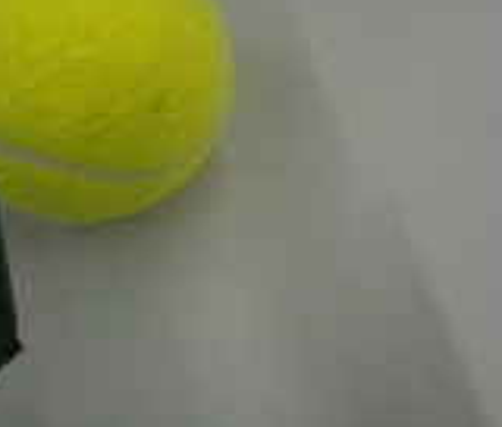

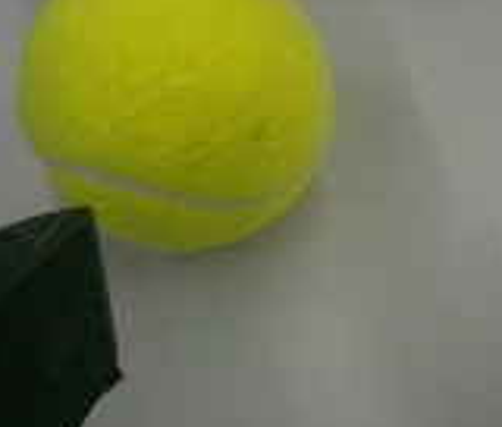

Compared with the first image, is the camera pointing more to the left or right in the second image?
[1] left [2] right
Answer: [1]
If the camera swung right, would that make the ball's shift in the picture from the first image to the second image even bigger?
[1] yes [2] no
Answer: [2]
